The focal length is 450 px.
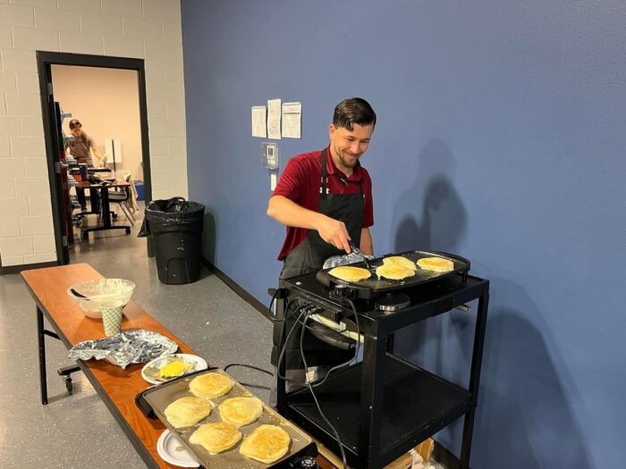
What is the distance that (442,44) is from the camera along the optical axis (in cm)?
187

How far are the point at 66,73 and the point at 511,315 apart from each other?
8747mm

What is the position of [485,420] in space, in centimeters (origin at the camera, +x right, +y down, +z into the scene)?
(72, 77, 187)

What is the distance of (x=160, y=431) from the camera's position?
1.21m

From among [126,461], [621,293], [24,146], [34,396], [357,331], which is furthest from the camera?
[24,146]

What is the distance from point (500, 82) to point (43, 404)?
2.72 m

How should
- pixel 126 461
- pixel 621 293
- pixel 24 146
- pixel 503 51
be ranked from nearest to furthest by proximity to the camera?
pixel 621 293 → pixel 503 51 → pixel 126 461 → pixel 24 146

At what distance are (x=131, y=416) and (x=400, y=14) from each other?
6.36ft

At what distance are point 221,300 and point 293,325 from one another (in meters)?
2.68

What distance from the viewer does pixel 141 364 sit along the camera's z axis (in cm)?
155

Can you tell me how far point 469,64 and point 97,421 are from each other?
7.97 ft

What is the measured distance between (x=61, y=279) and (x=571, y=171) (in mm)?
2361

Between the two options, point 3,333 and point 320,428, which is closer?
point 320,428

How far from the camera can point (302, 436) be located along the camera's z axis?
1104 millimetres

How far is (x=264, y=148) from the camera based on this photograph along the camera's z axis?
11.2 ft

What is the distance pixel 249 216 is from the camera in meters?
3.75

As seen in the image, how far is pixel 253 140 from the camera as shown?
11.7 feet

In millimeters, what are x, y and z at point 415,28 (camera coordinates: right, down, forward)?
(452, -912, 1988)

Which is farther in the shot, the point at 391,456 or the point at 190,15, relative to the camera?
the point at 190,15

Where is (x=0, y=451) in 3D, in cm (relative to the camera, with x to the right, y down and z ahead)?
(-144, 100, 208)

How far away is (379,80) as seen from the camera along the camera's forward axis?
7.30ft

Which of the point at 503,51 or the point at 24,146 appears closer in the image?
the point at 503,51

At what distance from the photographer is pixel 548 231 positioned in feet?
5.13
